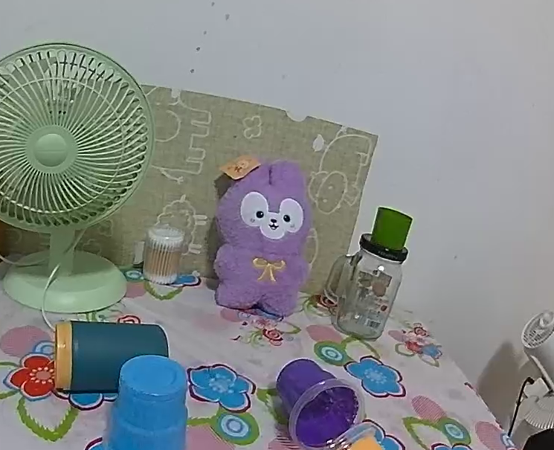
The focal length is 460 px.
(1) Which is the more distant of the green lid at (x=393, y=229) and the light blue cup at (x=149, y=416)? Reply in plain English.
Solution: Comparing the light blue cup at (x=149, y=416) and the green lid at (x=393, y=229), the more distant object is the green lid.
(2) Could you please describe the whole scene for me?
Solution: A table with a patterned cloth stands against a pale wall, holding a desk fan, a plush toy, a container of cotton swabs and a glass jar with a handle. Several cups are near the front, some of them lying on their sides. Part of another fan can be seen at the right edge.
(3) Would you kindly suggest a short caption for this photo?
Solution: Plush toy and cups on a table
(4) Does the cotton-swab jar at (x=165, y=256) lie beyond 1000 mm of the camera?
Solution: No.
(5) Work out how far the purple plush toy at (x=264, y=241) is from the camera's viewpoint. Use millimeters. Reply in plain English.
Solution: The estimated depth of the purple plush toy at (x=264, y=241) from the camera is 637 mm.
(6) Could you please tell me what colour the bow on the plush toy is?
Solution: Yellow
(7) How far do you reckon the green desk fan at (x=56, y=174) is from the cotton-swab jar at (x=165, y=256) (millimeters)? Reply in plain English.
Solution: The vector from the green desk fan at (x=56, y=174) to the cotton-swab jar at (x=165, y=256) has a length of 260 mm.
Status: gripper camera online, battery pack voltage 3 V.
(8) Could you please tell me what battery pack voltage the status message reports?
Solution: The reported battery pack voltage is 3 V.
